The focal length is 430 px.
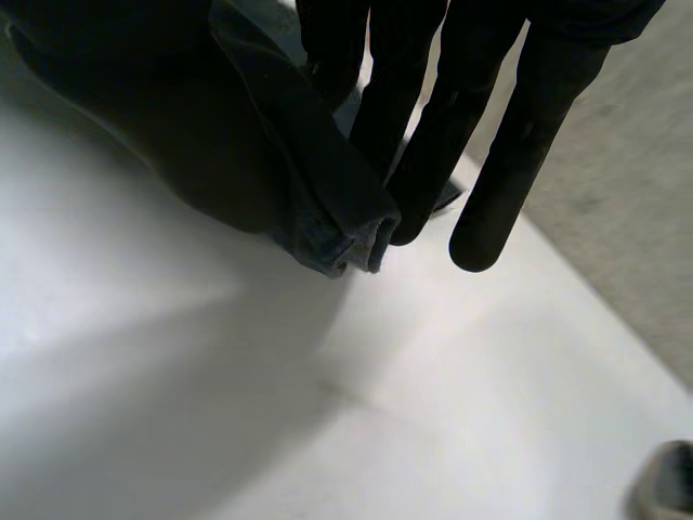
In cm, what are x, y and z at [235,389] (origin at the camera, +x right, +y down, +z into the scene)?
(-4.6, 5.7, 18.1)

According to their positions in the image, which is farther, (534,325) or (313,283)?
(534,325)

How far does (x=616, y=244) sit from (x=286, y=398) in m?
0.55

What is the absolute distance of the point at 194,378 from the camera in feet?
0.57

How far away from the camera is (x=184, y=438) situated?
15.9cm

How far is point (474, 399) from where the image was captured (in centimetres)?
26.9

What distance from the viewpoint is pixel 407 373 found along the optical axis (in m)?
0.25

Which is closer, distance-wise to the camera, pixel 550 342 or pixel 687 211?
pixel 550 342

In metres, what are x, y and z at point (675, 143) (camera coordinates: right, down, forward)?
(0.403, -0.137, 0.512)

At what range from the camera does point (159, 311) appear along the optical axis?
18.4 centimetres

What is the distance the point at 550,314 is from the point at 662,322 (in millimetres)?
239

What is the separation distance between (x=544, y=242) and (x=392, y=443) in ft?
1.60

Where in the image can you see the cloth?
(315, 207)

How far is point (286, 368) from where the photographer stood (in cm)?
20.2

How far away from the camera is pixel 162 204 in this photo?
224 millimetres

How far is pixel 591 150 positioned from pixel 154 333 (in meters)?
0.59

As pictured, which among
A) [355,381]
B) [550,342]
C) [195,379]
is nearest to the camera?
[195,379]

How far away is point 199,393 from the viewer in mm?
172
